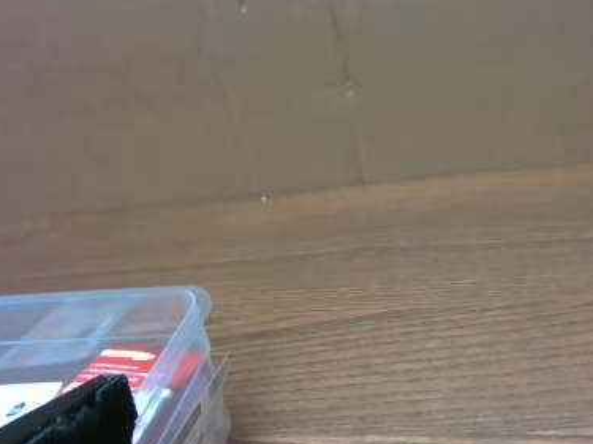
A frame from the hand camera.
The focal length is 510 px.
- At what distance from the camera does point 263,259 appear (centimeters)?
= 53.0
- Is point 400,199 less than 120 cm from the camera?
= Yes.
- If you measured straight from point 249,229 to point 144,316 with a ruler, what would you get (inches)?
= 10.8
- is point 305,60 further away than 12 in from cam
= Yes.
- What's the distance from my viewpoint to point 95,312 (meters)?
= 0.340
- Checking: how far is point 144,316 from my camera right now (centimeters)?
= 33.1
